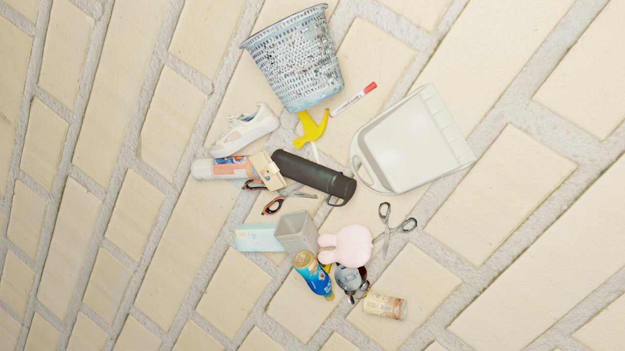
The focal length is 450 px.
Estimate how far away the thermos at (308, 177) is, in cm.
118.6
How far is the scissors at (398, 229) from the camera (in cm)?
120.7
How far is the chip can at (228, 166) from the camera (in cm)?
131.6
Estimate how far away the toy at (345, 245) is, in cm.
123.3
